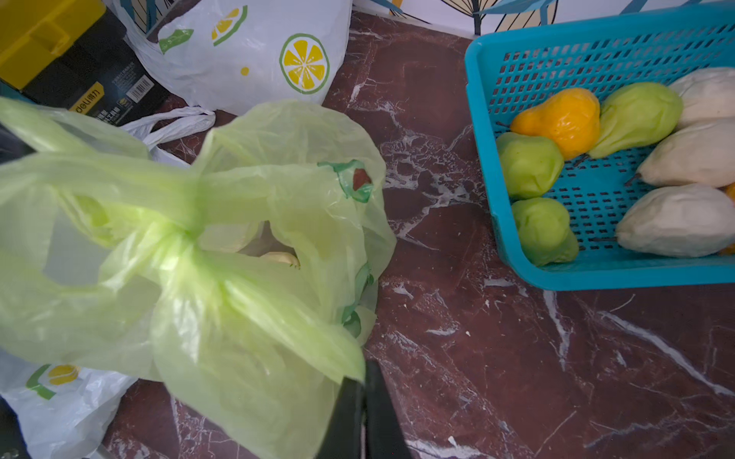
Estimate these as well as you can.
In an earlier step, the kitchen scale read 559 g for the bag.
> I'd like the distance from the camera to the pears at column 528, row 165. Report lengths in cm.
Roughly 28.0 centimeters.
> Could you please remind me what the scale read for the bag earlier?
It read 559 g.
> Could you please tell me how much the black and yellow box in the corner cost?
I'm sorry, but the photo can't tell me what the box cost.
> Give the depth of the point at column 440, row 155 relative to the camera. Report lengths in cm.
Looks like 37.0 centimeters.
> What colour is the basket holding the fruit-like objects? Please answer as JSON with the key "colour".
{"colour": "turquoise blue"}
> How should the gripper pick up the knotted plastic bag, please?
Please grip it firmly by the gathered knot and lift slowly so the thin plastic doesn't tear.
